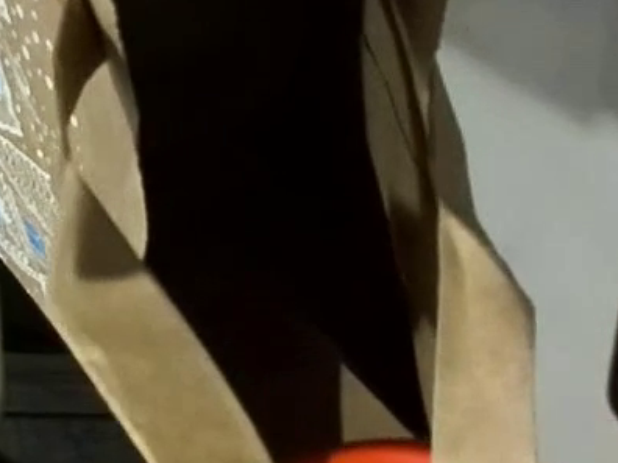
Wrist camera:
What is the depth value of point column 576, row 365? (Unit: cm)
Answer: Roughly 103.2 cm.
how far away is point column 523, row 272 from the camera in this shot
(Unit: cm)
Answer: Depth: 111.9 cm.
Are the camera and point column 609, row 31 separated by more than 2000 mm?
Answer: No.
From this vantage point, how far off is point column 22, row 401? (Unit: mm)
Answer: Approximately 1172 mm.
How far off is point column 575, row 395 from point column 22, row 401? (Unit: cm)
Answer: Estimated: 53.9 cm.
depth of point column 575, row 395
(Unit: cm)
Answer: 103.9 cm.
